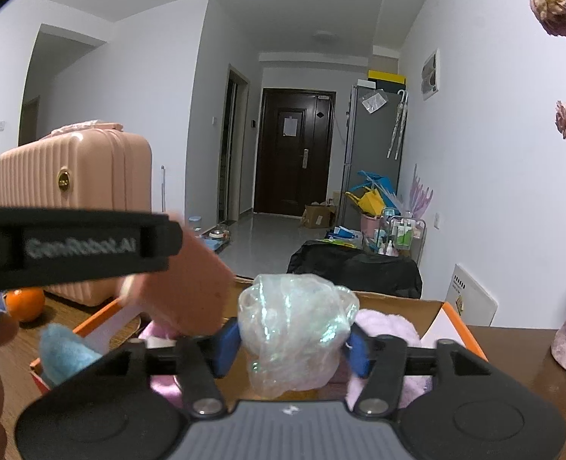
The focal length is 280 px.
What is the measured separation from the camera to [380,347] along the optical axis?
0.285 ft

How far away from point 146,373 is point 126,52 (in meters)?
3.414

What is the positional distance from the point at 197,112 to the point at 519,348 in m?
2.837

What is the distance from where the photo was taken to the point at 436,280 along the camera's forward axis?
1.365 m

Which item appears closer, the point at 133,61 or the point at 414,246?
the point at 414,246

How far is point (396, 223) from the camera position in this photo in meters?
1.650

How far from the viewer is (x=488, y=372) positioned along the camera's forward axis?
2.26 inches

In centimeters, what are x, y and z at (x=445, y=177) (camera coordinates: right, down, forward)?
(92.3, -31.9, 140.8)

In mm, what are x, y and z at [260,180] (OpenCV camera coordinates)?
(-379, -831, 4652)

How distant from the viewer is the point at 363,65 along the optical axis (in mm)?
3662

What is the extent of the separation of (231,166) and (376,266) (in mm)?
3102

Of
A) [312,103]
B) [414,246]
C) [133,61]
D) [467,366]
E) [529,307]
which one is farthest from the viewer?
[312,103]

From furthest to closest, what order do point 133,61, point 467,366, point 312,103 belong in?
1. point 312,103
2. point 133,61
3. point 467,366

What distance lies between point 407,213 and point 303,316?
6.756 feet

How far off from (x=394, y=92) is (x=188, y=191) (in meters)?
2.264

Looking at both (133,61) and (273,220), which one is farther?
(273,220)

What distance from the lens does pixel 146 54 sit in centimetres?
225.5

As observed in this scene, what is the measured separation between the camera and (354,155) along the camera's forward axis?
2.632 metres

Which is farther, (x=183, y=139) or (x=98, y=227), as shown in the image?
(x=183, y=139)

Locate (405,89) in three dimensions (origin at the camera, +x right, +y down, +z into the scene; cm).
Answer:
(121.5, -145.7, 241.1)

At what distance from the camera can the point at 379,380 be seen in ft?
0.209

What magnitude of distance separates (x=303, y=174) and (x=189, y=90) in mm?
2552

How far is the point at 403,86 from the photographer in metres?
2.434
